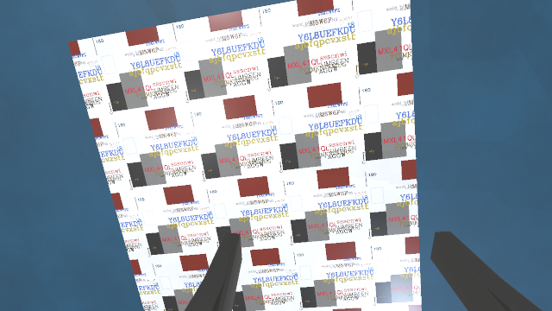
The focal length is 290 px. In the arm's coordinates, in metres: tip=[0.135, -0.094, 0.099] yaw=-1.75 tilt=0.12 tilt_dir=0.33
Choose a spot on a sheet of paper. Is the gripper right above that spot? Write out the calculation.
Sheet of paper: pixel (264, 153)
Going straight down, the gripper lands at: (321, 177)
Offset right in the image ≈ -0.038 m
Offset up in the image ≈ 0.017 m
Image right, in the arm's axes = (cos(yaw), sin(yaw)) = (cos(-1.75), sin(-1.75)) = (-0.178, -0.984)
Image up, in the arm's axes = (-sin(yaw), cos(yaw)) = (0.984, -0.178)
Move = offset right * image right + offset up * image up = -0.038 * (-0.178, -0.984) + 0.017 * (0.984, -0.178) = (0.023, 0.034) m
New position = tip + move = (0.135, -0.094) + (0.023, 0.034) = (0.158, -0.060) m
Length of the move = sqrt(0.023^2 + 0.034^2) = 0.041 m
Lined up (within 0.02 m)? 0.041 >= 0.02, so no
